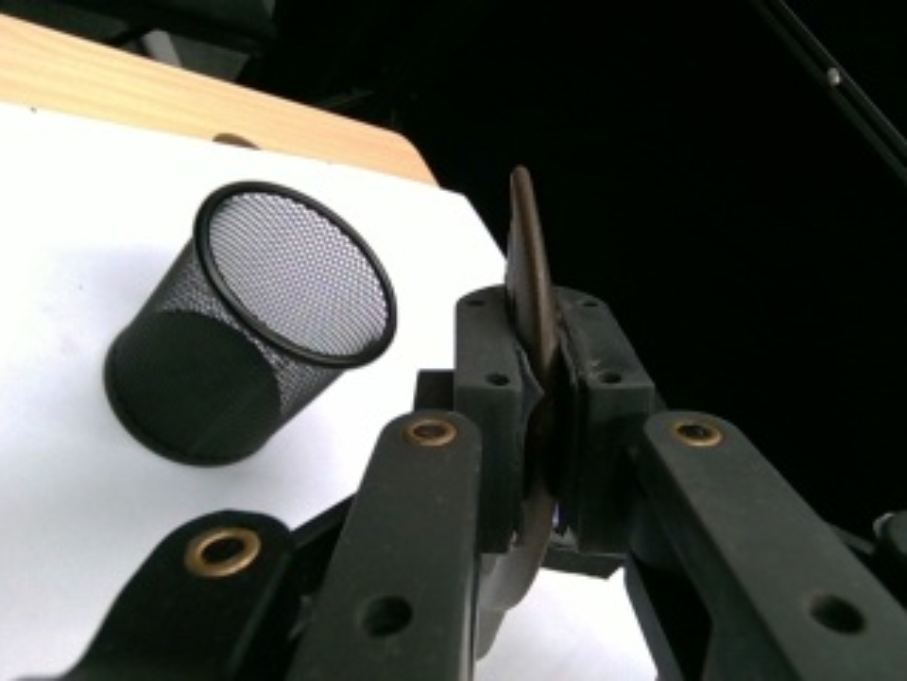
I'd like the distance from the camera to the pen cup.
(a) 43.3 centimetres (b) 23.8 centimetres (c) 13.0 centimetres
b
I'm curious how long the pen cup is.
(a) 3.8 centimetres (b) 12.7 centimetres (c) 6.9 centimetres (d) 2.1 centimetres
b
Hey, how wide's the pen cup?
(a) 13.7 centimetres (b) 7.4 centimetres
b
